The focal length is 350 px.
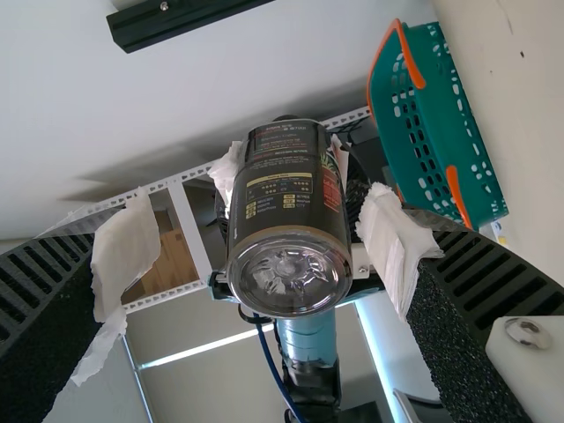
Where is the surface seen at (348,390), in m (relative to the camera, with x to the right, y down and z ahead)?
(0.470, 1.285, 2.459)

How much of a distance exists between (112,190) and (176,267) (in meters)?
0.550

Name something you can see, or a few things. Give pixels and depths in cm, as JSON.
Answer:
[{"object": "teal basket", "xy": [431, 122], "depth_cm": 50.9}, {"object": "bottle", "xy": [289, 221], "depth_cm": 15.5}]

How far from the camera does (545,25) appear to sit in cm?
33.4

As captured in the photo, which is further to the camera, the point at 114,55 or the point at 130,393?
the point at 130,393

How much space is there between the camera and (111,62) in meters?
0.609

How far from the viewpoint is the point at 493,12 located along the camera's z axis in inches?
15.47

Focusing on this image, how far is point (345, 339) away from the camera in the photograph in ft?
8.133

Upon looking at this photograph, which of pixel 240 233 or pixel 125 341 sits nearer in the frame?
pixel 240 233

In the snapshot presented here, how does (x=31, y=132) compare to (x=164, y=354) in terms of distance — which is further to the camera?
(x=164, y=354)

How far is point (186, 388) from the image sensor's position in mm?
2515

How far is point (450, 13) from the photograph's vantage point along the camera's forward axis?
471 mm

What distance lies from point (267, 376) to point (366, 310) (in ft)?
2.806

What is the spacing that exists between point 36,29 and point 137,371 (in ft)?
8.524

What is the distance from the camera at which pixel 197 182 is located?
4.177 feet

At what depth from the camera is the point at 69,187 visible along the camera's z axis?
49.64 inches

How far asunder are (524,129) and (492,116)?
0.059 meters

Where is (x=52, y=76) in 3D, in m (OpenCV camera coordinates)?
(-0.402, -0.235, 0.597)
